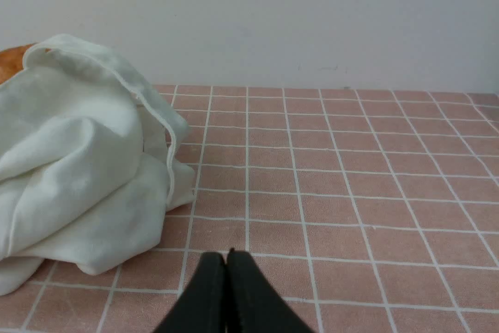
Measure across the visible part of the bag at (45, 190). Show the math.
Actual size ~ 13.3 cm
Opposite edges: (19, 68), (61, 260)
Size in pixels = sqrt((61 - 19)**2 + (260 - 68)**2) = 197 px
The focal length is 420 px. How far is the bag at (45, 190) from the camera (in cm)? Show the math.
Depth = focal length * actual size / size in pixels = 420 * 13.3 / 197 = 28.4 cm
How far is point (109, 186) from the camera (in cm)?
27.9
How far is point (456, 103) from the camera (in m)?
0.56
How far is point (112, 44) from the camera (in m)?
0.56
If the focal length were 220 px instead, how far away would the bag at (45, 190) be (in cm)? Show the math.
Depth = focal length * actual size / size in pixels = 220 * 13.3 / 197 = 14.9 cm
